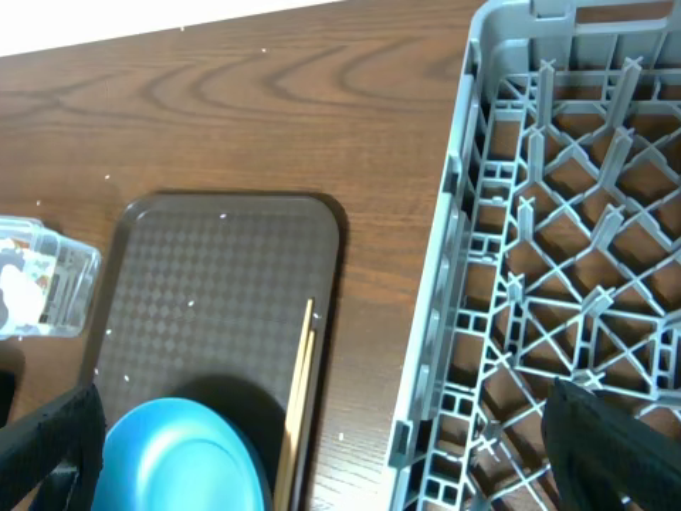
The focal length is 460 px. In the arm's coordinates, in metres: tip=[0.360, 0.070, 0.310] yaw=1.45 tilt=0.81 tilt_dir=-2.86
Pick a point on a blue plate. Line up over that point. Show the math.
Blue plate: pixel (182, 462)
Spot straight below the gripper: (477, 402)
Error right in the image ≈ -0.288 m
Error up in the image ≈ -0.059 m
Image right, in the arm's axes = (cos(yaw), sin(yaw)) = (cos(1.45), sin(1.45)) = (0.121, 0.993)
Image up, in the arm's axes = (-sin(yaw), cos(yaw)) = (-0.993, 0.121)
Move = error right × image right + error up × image up = -0.288 × (0.121, 0.993) + (-0.059) × (-0.993, 0.121) = (0.024, -0.293) m
Goal = tip + move = (0.360, 0.070) + (0.024, -0.293) = (0.384, -0.223) m
Distance to move = √(0.024² + (-0.293)²) = 0.294 m
Lined up to begin with (within 0.02 m)? 0.294 ≥ 0.02, so no
